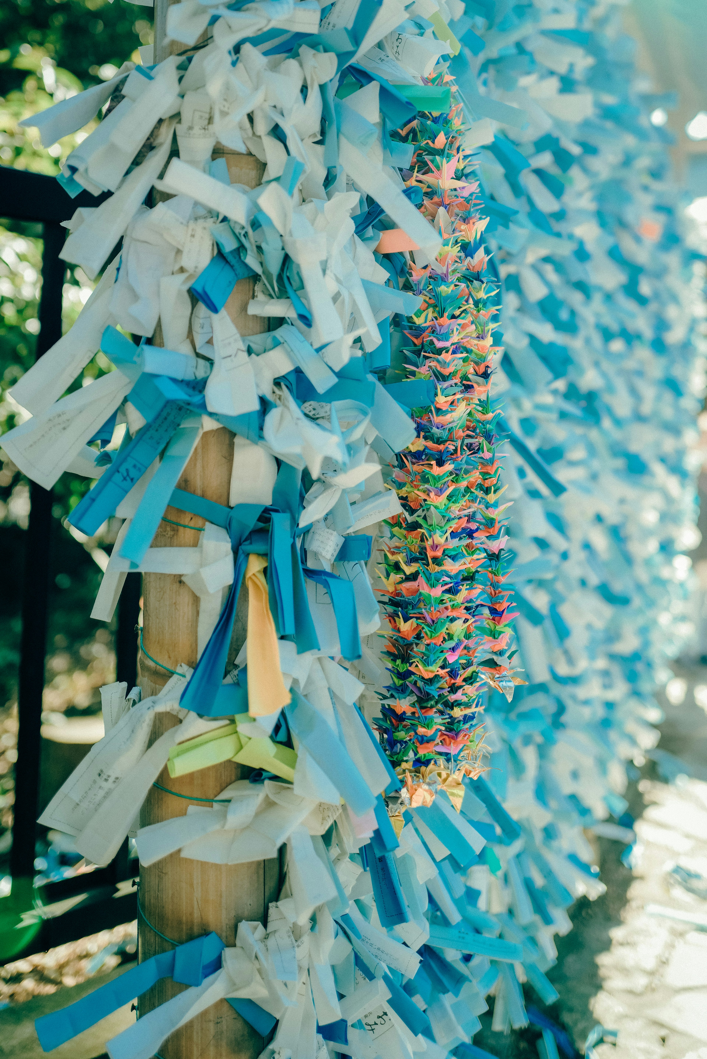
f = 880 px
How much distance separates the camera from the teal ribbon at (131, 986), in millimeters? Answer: Close to 485mm.
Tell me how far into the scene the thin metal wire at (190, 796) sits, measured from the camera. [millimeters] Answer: That's 492mm.
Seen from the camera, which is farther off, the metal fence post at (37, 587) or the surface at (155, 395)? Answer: Looks like the metal fence post at (37, 587).
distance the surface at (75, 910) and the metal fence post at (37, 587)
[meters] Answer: Looks like 0.32m.
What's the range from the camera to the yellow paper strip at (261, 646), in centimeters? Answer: 47cm.
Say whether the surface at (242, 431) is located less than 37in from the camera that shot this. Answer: Yep.
